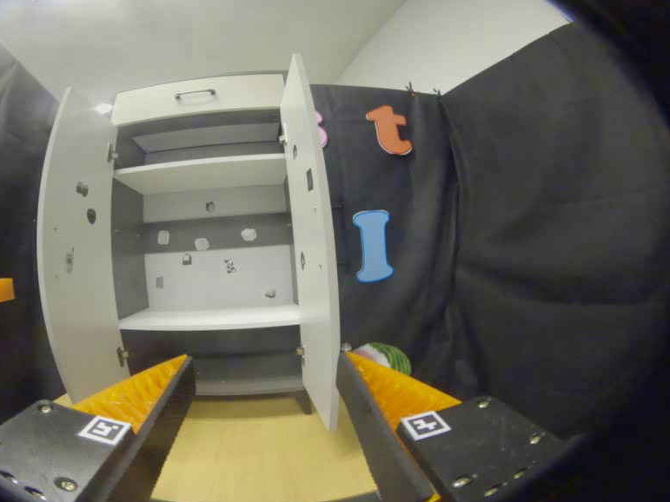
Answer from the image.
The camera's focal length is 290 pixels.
How far is the spot at [314, 452] from where the picture was taken, in cm?

49.9 centimeters

depth from camera for the spot at [137, 317]
Use cm.

57.8 centimeters

How far away from the viewer does the spot at [151, 377] sit, in cm?

10.0 centimeters

i need the depth for the spot at [416, 84]
Use cm.

131.5 centimeters

the camera and the spot at [479, 223] less than 200 centimeters apart?

yep

How far does the camera sit from the spot at [368, 180], in cm?

107.6 centimeters

Camera distance of the spot at [419, 341], in cm?

117.1 centimeters

